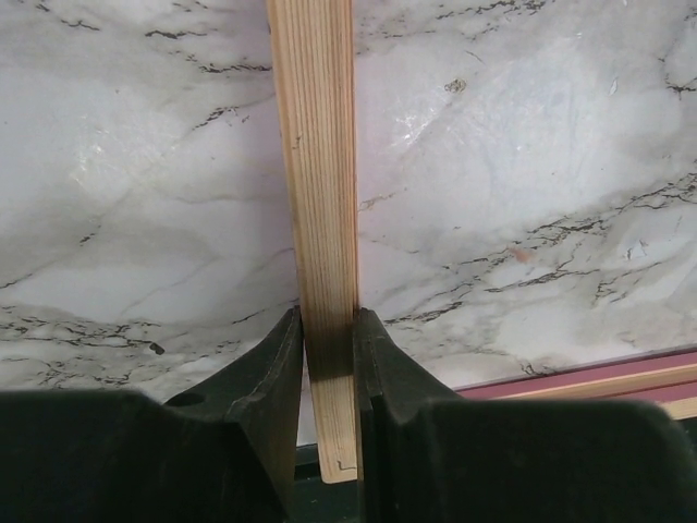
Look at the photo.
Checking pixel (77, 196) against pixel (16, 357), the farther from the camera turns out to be pixel (16, 357).
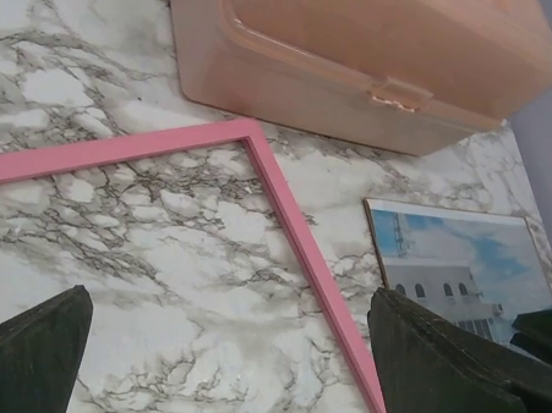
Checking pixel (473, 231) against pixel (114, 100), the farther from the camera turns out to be pixel (473, 231).
